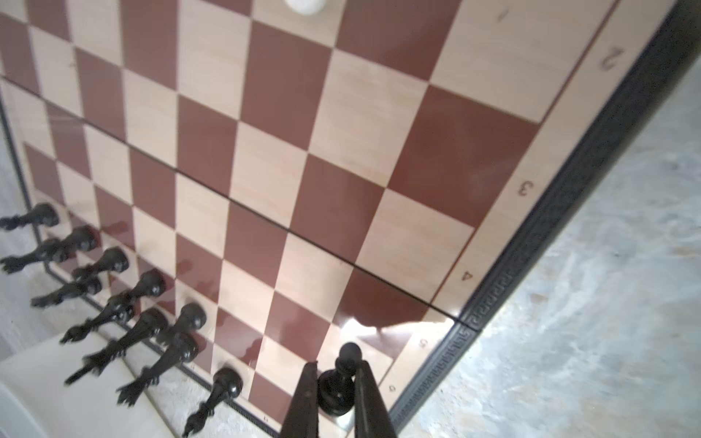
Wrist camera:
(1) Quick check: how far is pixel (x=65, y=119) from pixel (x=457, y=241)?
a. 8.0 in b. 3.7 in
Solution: a. 8.0 in
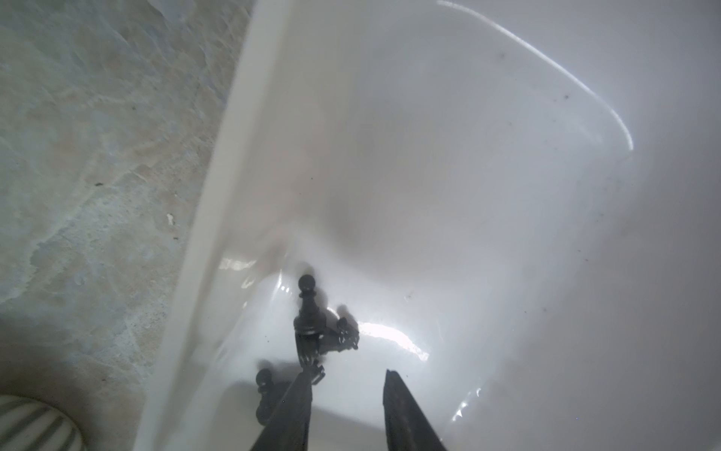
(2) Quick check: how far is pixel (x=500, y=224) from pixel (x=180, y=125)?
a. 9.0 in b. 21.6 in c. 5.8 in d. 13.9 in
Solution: c. 5.8 in
